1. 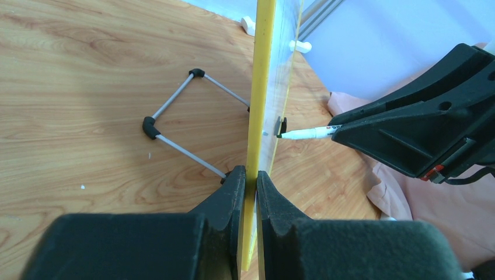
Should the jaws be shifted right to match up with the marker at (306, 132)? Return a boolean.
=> True
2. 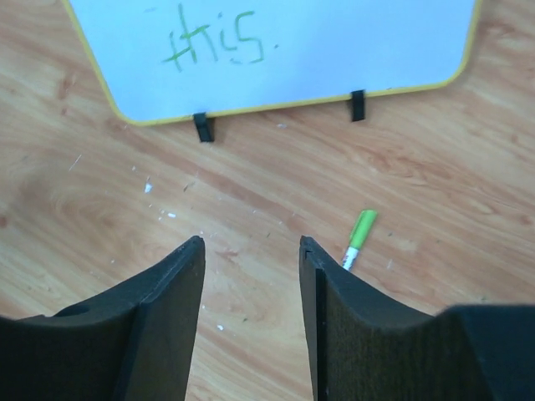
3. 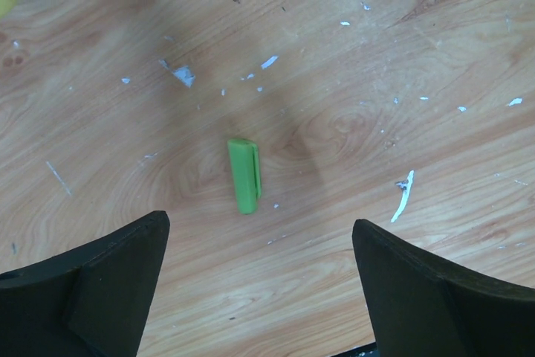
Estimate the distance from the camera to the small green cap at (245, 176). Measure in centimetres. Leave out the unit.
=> 16.8
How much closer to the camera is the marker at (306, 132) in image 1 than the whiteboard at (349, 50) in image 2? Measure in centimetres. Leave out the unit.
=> 11.1
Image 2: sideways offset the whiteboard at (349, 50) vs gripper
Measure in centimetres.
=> 8.2 to the right
